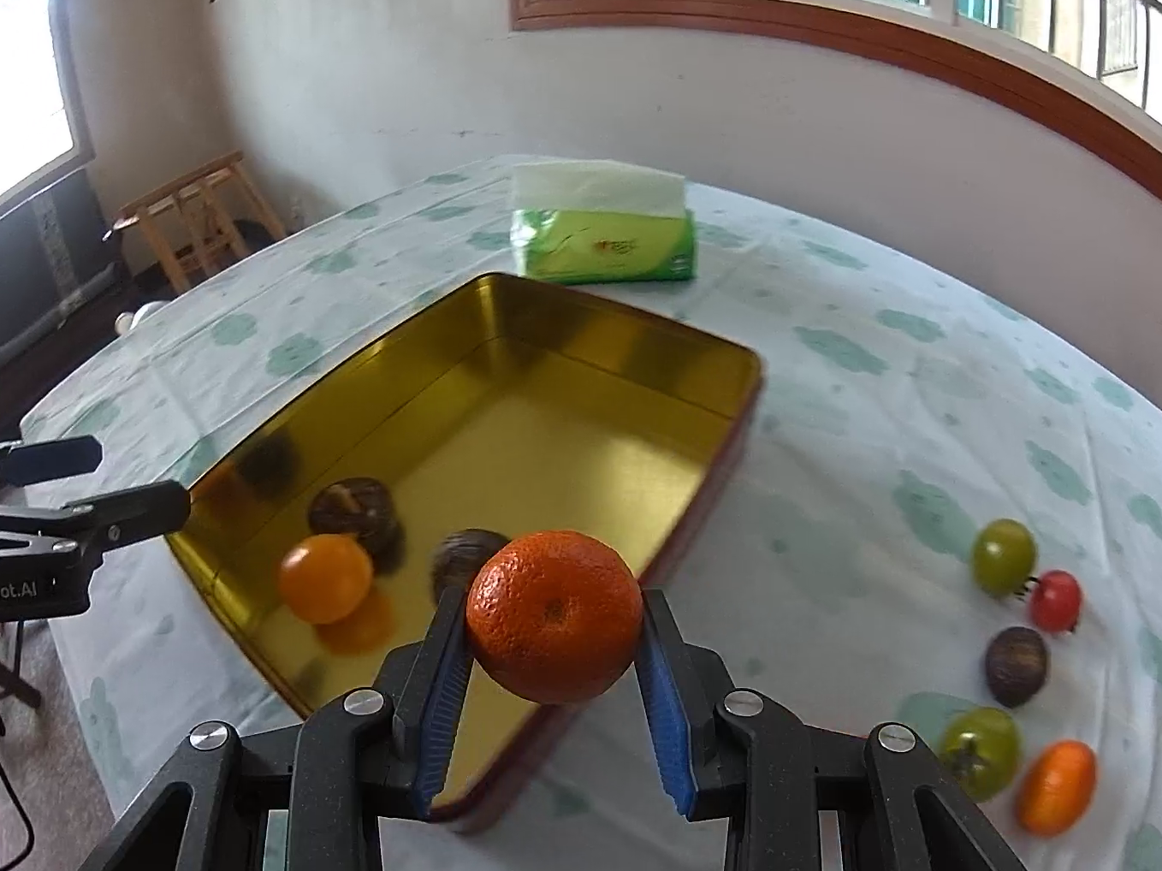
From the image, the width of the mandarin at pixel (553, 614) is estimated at 1.5 inches.
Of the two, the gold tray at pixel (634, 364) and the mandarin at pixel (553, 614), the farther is the gold tray.
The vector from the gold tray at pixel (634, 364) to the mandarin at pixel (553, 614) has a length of 8.3 inches.
